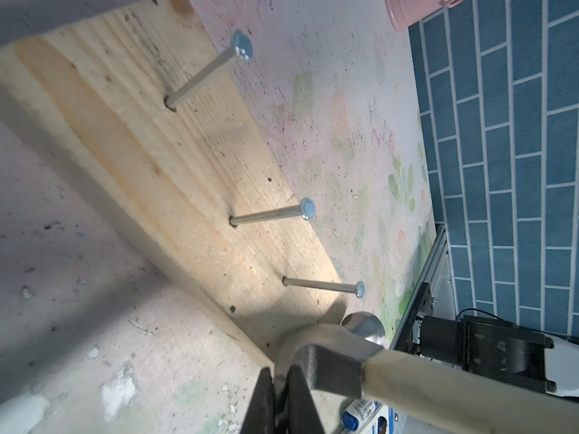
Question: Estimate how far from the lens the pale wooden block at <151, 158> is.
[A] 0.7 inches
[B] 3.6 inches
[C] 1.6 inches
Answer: B

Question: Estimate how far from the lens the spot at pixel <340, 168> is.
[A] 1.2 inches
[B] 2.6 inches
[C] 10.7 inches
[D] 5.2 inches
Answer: C

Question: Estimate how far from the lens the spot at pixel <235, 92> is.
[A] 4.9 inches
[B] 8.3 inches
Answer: A

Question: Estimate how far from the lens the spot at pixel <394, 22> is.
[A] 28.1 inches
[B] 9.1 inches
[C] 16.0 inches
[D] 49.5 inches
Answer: C

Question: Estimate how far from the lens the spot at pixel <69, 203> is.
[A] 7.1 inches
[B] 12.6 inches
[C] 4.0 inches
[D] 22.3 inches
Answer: C

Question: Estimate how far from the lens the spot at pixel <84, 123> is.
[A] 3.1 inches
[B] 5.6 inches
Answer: A

